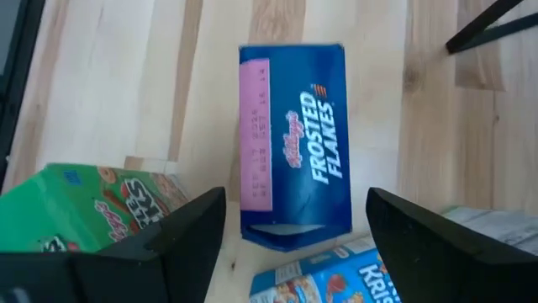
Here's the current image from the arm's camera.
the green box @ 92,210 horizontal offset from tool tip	8.1 cm left
